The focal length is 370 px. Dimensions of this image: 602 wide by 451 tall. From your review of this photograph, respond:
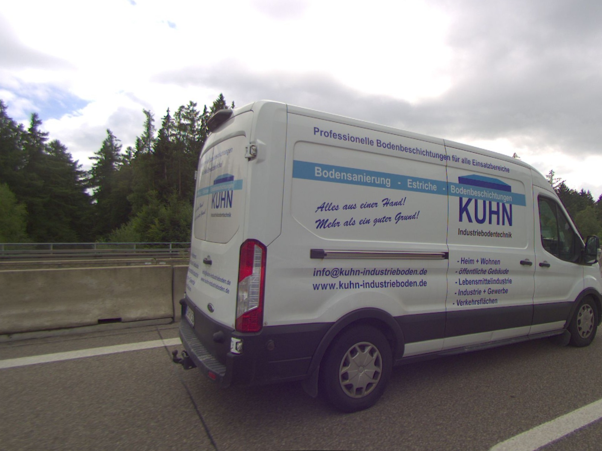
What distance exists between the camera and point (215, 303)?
2475mm

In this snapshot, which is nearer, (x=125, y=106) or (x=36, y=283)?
(x=36, y=283)

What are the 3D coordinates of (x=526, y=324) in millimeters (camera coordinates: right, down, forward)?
(3639, 1540, 5748)

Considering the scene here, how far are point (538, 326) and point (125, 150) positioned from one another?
243 inches

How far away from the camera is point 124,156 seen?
2.23m

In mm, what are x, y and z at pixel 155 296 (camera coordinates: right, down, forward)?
(-886, 418, 2313)

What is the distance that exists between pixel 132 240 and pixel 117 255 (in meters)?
0.12

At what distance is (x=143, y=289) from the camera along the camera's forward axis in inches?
89.8

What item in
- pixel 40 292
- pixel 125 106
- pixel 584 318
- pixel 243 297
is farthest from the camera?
pixel 584 318

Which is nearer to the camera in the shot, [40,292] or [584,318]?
[40,292]

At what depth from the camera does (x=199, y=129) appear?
8.14 feet

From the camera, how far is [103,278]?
2.19 metres

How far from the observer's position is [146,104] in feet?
7.68

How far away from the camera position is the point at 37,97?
6.82ft

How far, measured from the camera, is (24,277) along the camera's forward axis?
2.02 metres

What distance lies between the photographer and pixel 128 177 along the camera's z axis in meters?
2.26

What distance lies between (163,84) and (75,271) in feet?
4.03

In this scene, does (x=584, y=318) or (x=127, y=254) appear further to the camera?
(x=584, y=318)

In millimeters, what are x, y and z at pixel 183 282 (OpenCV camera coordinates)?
(-741, 346, 2396)

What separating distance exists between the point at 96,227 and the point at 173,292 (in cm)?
57

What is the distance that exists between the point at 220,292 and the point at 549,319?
607 centimetres

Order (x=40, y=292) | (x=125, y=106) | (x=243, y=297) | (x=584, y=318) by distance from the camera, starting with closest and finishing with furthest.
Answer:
1. (x=40, y=292)
2. (x=125, y=106)
3. (x=243, y=297)
4. (x=584, y=318)

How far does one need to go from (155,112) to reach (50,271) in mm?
1049
